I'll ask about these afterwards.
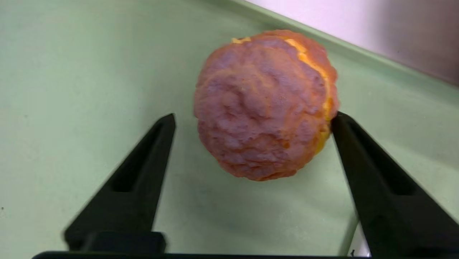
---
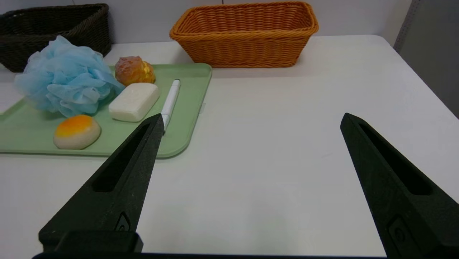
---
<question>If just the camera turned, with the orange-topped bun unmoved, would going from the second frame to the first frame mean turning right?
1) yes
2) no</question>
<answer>2</answer>
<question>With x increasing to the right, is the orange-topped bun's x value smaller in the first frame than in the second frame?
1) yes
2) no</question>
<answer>2</answer>
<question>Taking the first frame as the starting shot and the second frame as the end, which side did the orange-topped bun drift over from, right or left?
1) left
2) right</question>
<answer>2</answer>
